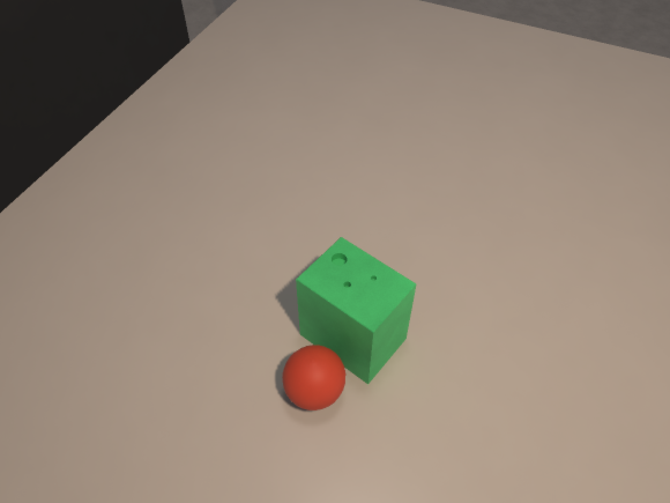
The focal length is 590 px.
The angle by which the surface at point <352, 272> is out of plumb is 90°.
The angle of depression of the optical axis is 51°.
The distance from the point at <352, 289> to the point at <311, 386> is 0.07 metres.
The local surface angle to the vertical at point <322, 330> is 0°.
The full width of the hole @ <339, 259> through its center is 0.01 metres.
